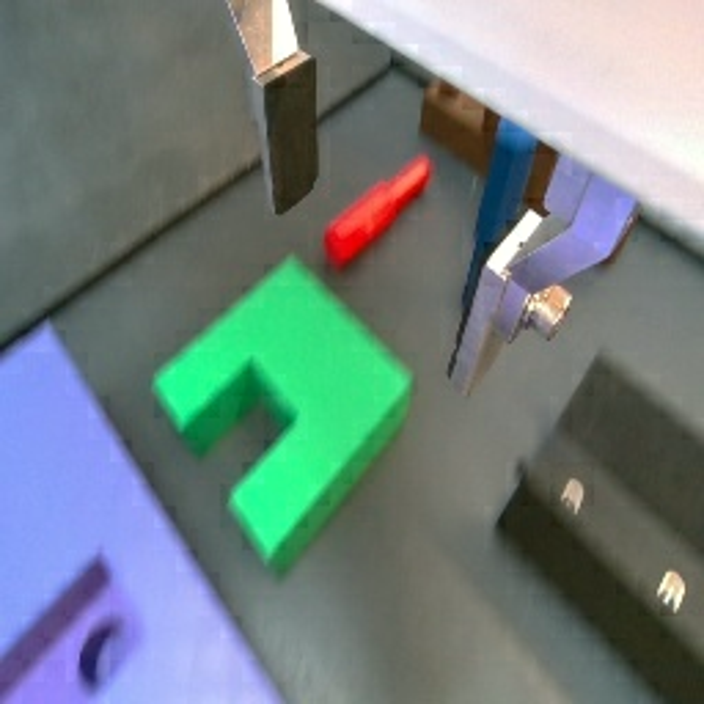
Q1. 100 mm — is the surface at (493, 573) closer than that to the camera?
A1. no

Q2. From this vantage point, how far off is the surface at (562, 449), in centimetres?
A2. about 23.9 cm

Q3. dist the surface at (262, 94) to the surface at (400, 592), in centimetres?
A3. about 17.6 cm

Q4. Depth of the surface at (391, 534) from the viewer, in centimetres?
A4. about 22.4 cm

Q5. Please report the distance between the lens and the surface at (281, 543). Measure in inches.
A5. about 7.7 in

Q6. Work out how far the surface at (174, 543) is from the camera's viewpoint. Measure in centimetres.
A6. about 16.8 cm

